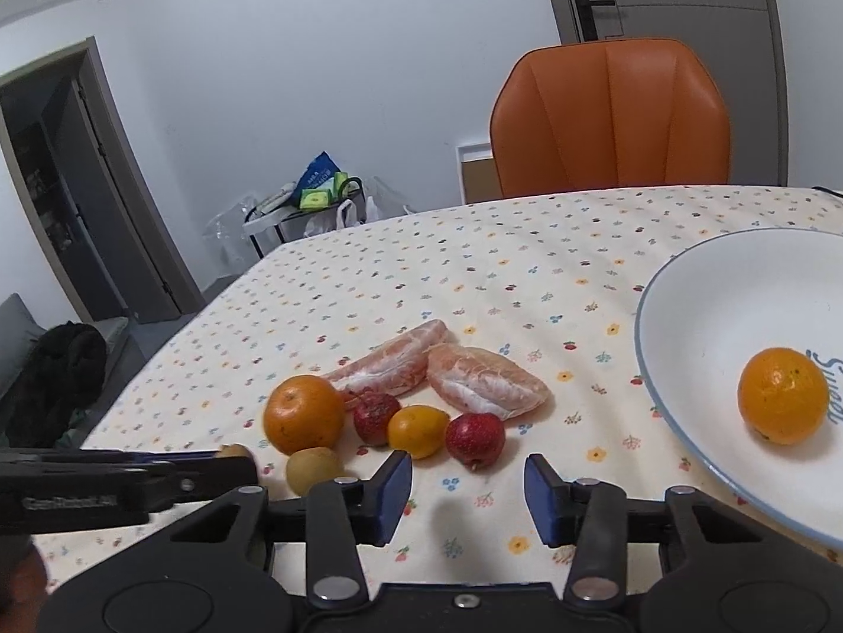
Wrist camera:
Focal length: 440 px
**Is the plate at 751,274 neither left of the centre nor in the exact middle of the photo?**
yes

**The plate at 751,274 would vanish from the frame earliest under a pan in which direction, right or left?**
left

